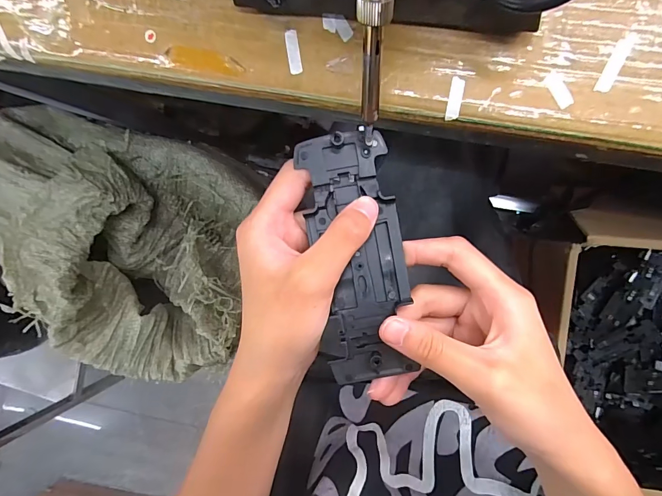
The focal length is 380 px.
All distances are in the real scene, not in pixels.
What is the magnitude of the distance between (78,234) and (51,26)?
0.879 ft

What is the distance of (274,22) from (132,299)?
14.66 inches

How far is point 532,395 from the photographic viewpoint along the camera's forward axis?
162mm

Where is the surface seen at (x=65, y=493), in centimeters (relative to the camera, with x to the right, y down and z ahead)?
(-77.1, 72.1, 116.0)

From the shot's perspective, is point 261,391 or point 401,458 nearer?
point 261,391

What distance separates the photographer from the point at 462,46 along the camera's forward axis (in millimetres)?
175

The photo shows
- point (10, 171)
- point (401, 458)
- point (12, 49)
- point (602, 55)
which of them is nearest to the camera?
point (602, 55)

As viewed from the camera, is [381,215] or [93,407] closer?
[381,215]

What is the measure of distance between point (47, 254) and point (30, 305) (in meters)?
0.075

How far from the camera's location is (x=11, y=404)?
4.287 ft

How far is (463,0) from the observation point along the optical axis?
15.6 centimetres

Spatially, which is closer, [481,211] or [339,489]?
[339,489]

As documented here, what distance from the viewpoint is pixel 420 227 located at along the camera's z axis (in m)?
0.390

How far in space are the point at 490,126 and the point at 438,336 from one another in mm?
103

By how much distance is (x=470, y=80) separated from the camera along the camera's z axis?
0.176 m

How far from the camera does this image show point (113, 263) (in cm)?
52.9

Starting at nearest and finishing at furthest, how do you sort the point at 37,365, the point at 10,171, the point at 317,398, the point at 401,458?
1. the point at 401,458
2. the point at 317,398
3. the point at 10,171
4. the point at 37,365

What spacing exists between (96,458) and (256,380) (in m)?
1.411

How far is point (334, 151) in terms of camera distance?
0.647ft

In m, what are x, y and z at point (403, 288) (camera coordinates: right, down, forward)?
(0.039, 0.022, 0.199)

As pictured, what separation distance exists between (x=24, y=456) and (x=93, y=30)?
5.461 feet

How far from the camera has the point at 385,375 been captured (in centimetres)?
19.9

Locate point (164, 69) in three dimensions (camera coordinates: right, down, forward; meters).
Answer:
(-0.086, -0.093, 0.209)
